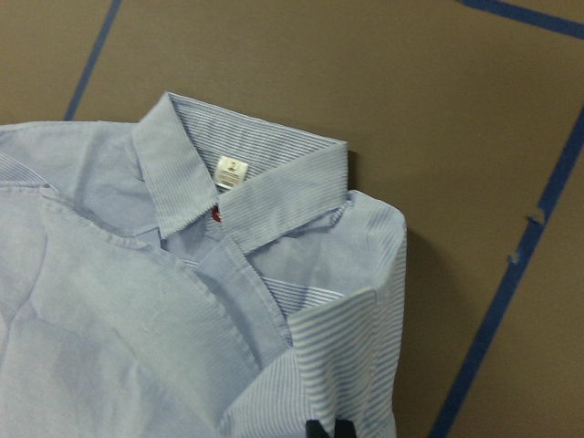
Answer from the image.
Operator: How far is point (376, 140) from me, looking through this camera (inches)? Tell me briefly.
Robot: Along the camera's viewing axis, point (376, 140) is 12.1 in out.
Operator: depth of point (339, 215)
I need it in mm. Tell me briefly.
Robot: Point (339, 215) sits 299 mm from the camera.
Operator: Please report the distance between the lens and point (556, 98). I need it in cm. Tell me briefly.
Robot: In camera coordinates, point (556, 98) has a depth of 27.7 cm.
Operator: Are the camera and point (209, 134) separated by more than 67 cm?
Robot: no
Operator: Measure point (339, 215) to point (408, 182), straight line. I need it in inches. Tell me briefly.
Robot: The distance of point (339, 215) from point (408, 182) is about 2.1 in.
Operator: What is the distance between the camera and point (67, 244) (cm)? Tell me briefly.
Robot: From the lens, point (67, 244) is about 35.1 cm away.
